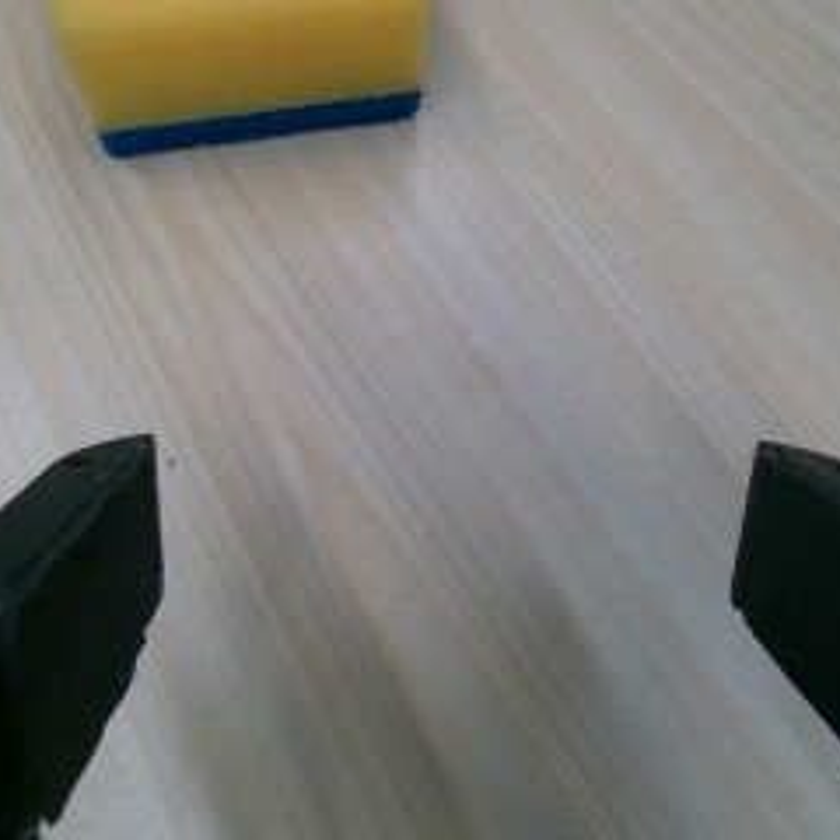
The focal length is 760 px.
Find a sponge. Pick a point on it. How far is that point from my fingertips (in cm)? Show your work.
Where the fingertips would meet: pixel (433, 463), depth ~ 11.2 cm
Sponge: pixel (201, 71), depth ~ 14.2 cm
Forward = object depth - fingertip depth = 14.2 - 11.2 = 3.0 cm
Right of the fingertips ~ -4.1 cm
Down from the fingertips ~ -7.2 cm
Total distance = sqrt(forward**2 + right**2 + down**2) = sqrt(3.0**2 + (-4.1)**2 + (-7.2)**2) = 8.8 cm
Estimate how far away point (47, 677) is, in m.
0.07
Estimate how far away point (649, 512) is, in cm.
13.9
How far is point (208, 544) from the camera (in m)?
0.14
